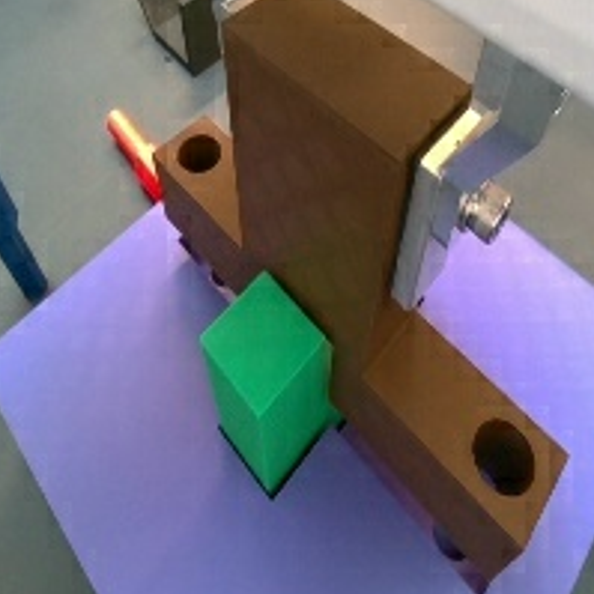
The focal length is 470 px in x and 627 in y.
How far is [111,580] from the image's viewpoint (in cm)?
17.4

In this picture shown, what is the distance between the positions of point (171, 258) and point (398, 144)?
15.7cm

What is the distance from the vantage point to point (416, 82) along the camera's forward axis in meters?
0.118

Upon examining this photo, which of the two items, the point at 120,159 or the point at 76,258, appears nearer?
the point at 76,258

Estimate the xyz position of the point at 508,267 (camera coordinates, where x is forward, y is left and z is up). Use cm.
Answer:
(23.6, -10.8, 1.1)

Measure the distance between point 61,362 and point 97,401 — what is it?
24 millimetres

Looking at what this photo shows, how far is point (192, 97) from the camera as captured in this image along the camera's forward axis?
1.232ft

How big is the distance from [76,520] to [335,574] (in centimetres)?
10.2

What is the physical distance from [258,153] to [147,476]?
0.110m

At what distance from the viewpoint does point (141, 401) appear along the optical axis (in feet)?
0.672

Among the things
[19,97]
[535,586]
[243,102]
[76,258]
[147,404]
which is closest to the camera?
[243,102]

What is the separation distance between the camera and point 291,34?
12.8 cm

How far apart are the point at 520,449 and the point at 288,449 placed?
8.2 centimetres

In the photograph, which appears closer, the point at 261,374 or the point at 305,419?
the point at 261,374

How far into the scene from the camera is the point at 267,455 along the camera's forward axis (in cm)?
16.5

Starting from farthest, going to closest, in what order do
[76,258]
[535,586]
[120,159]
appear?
[120,159] → [76,258] → [535,586]

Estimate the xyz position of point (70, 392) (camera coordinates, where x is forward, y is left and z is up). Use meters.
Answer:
(0.206, 0.100, -0.032)

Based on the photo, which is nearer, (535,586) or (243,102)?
(243,102)

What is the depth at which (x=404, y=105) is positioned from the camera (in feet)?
0.373

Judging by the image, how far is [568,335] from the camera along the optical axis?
0.717 ft

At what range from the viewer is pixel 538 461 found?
0.488ft

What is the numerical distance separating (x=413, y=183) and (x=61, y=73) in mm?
377

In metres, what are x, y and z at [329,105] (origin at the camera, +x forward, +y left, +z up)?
(0.114, -0.008, 0.035)
